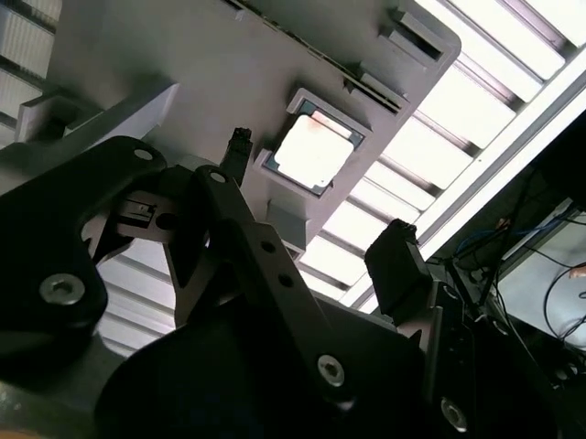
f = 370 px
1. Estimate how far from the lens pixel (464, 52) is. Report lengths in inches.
It's about 8.9 inches away.
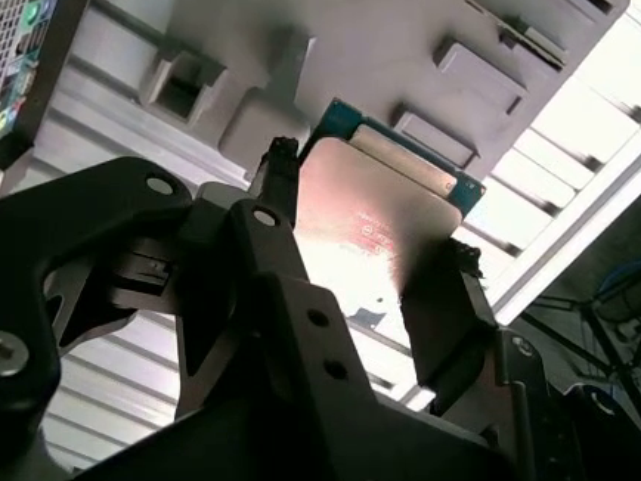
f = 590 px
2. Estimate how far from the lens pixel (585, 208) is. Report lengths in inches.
It's about 15.9 inches away.
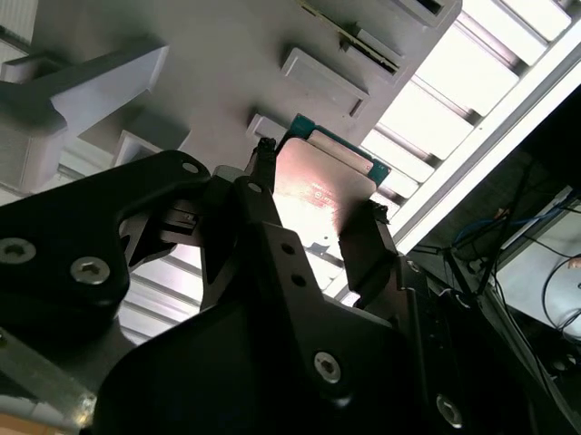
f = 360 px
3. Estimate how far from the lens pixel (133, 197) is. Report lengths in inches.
It's about 3.4 inches away.
